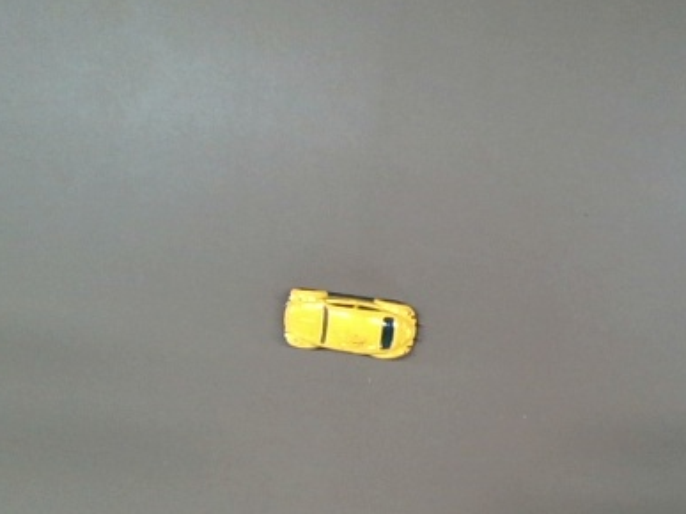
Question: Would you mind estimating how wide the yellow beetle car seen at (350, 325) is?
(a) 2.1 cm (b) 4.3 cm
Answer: (b)

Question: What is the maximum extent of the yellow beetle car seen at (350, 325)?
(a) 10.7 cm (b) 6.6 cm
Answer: (a)

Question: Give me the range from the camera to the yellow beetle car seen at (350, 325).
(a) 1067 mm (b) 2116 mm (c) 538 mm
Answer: (c)

